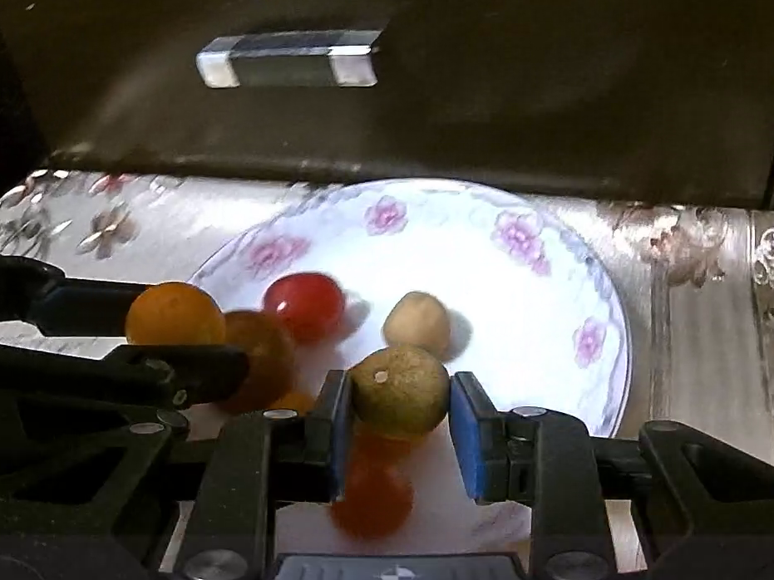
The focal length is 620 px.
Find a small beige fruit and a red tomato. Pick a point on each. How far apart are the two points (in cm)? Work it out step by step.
Small beige fruit: pixel (415, 321), depth ≈ 22.3 cm
Red tomato: pixel (304, 303), depth ≈ 23.9 cm
Offset across the image ≈ 4.3 cm
Depth offset = 23.9 - 22.3 = 1.6 cm
Straight-line distance = sqrt(offset across the image^2 + depth offset^2) = sqrt(4.3^2 + 1.6^2) = 4.6 cm
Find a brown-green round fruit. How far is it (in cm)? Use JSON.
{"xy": [398, 388], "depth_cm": 13.0}
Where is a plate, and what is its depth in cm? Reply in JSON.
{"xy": [564, 265], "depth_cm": 23.1}
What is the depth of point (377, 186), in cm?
27.7
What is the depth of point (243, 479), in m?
0.074
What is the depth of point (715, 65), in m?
0.220
